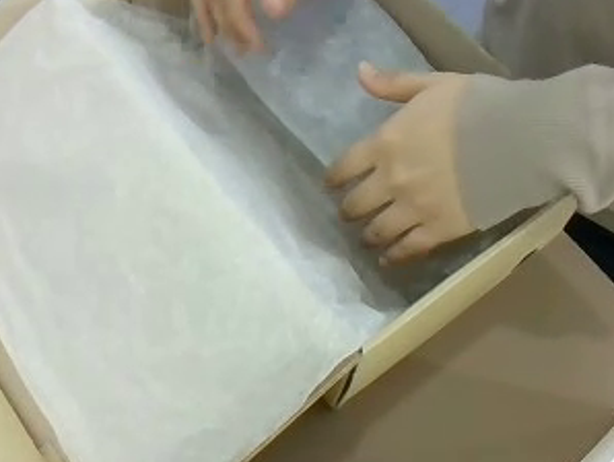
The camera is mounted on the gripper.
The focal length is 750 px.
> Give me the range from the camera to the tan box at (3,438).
0.434 metres.
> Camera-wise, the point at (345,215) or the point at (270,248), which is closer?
The point at (270,248).
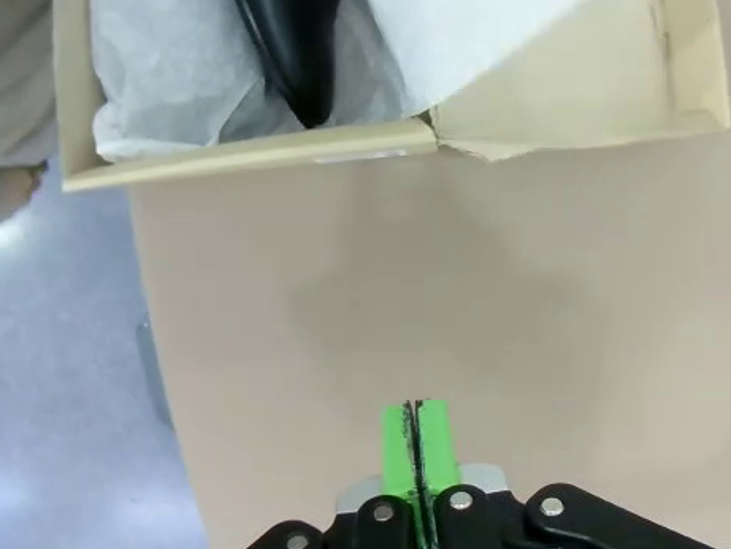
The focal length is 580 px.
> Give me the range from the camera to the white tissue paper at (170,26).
0.298 metres.
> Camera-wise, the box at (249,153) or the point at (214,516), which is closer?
The box at (249,153).
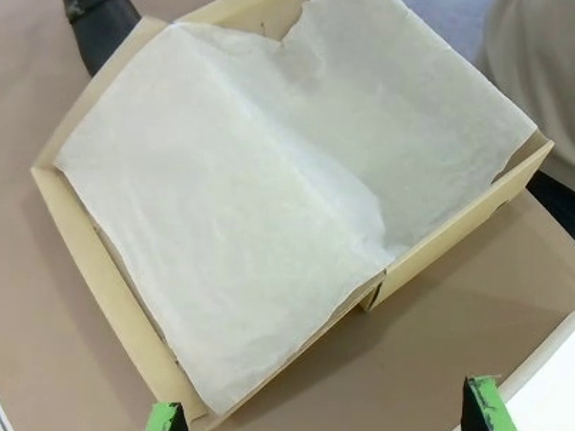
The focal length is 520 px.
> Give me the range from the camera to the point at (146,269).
0.488 metres.
